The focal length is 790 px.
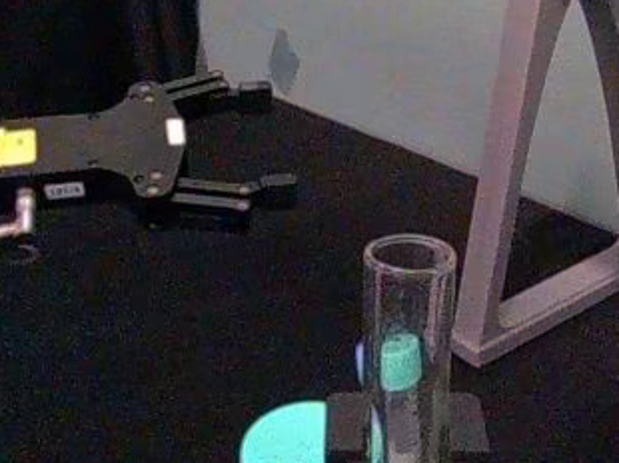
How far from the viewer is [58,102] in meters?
1.013

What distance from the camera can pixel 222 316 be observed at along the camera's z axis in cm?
48.5

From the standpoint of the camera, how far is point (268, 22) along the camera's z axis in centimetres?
85.8

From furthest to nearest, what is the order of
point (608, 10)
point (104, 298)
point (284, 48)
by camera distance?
point (284, 48) > point (104, 298) > point (608, 10)

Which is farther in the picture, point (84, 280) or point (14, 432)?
point (84, 280)

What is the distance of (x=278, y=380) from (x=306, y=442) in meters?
0.219

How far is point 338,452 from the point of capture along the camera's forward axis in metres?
0.145

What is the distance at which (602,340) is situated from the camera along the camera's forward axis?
428mm

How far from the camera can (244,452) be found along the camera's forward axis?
206 mm

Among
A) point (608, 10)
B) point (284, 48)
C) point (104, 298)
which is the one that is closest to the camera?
point (608, 10)

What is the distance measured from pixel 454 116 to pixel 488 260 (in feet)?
0.899

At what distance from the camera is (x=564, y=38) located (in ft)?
1.717

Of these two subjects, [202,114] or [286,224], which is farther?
[286,224]

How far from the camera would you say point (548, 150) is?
57.0 cm

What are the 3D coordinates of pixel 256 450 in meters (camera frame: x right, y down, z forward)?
(-0.013, 0.055, 0.206)

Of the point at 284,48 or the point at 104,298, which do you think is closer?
the point at 104,298

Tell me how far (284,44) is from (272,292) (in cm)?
41.6

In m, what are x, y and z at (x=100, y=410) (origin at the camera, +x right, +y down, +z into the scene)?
(-0.105, 0.090, 0.415)

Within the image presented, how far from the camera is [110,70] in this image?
1.032m

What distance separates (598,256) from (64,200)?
1.025 feet

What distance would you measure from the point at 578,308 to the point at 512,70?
0.518 feet

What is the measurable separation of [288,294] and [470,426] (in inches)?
14.00

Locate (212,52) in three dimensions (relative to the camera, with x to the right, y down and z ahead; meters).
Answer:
(-0.123, -0.229, 1.001)
